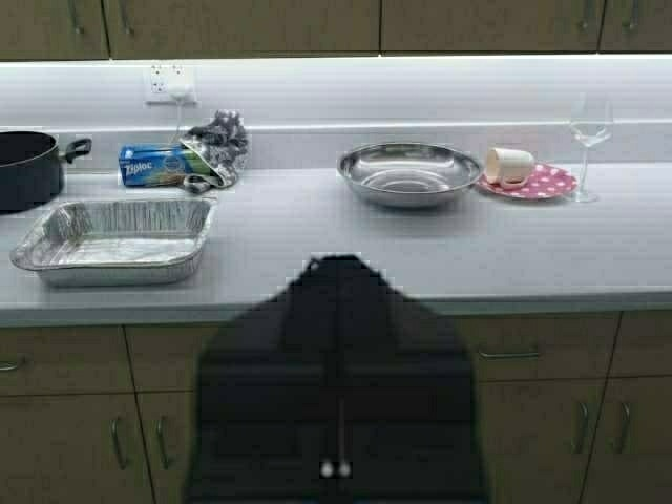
Find the true width of the Ziploc box. (in metres)
0.09m

What would the Ziploc box measure tip to tip (metres)?
0.18m

Work out how far the pink dotted plate at (549,183) is from the black pot at (32,168). (in metres)
1.03m

